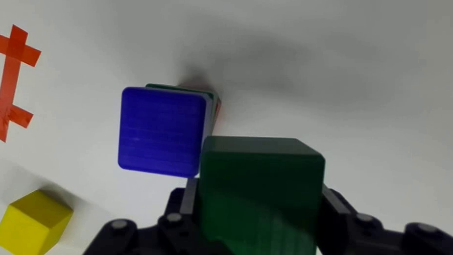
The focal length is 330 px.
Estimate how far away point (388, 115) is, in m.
0.312
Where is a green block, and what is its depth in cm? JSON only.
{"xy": [262, 173], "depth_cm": 14.0}
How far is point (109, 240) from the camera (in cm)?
11.3
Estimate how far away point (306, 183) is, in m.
0.140
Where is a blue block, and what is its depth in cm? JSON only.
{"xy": [162, 119], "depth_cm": 19.1}
